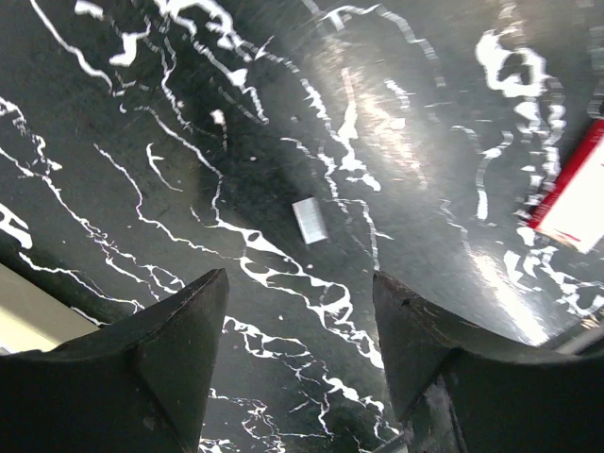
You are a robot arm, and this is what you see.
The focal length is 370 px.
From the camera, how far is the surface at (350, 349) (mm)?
244 mm.
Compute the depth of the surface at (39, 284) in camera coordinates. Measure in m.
Close to 0.203 m.
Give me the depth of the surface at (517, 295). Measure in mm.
Close to 242 mm.
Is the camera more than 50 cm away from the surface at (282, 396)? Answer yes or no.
No.
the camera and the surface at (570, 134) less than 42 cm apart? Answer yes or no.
Yes.
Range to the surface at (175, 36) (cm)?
I'd estimate 16.3 cm.
